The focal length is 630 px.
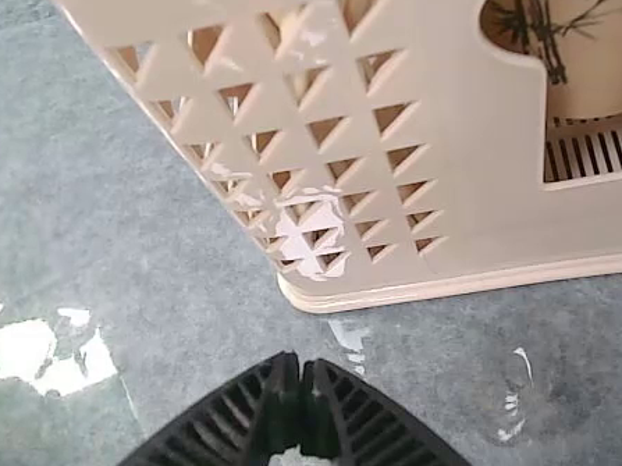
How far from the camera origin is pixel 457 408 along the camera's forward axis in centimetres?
20.0

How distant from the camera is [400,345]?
8.55 inches

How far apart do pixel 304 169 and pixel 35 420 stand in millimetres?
164

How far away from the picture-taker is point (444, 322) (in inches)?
8.51

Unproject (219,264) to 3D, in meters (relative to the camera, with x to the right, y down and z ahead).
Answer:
(-0.037, 0.013, 0.259)

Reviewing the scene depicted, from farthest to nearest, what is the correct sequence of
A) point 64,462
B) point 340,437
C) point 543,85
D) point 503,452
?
point 64,462 → point 503,452 → point 543,85 → point 340,437

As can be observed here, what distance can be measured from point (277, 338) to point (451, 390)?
68 millimetres

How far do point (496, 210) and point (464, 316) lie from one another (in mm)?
52

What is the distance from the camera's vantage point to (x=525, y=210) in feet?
0.581

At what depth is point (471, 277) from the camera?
0.213m

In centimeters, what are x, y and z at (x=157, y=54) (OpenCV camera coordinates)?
(-3.0, -3.5, 13.0)

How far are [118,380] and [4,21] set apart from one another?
0.840 feet

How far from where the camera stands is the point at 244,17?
12.1 cm

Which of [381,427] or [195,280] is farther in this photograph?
[195,280]

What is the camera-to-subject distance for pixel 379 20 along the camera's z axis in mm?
120

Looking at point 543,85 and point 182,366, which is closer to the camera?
point 543,85

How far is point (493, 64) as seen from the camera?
0.129 m

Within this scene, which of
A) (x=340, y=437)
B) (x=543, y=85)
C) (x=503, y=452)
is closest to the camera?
(x=340, y=437)

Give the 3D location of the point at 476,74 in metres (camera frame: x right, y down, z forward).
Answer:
(0.034, -0.033, 0.131)

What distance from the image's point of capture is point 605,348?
19.5 cm

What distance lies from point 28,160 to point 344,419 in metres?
0.268

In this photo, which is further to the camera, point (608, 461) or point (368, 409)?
point (608, 461)

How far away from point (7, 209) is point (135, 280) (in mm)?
90
